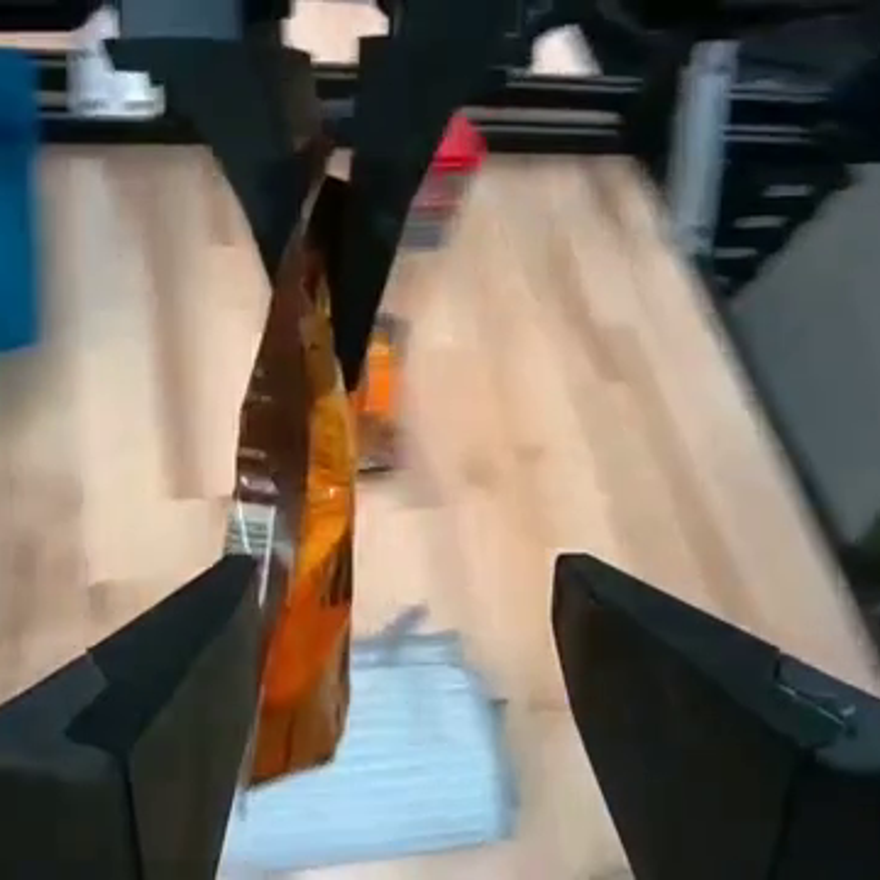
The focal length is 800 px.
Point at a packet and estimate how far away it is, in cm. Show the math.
Position in the image: (289, 526)
Edges: (283, 777), (300, 229)
Size in the image = √((300 − 283)² + (777 − 229)²) = 548 px
True size ≈ 10.9 cm
Depth = focal length × true size / size in the image = 800 × 10.9 / 548 = 15.9 cm
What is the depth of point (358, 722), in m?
0.375
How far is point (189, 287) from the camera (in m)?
0.514
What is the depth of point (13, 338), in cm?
45.7
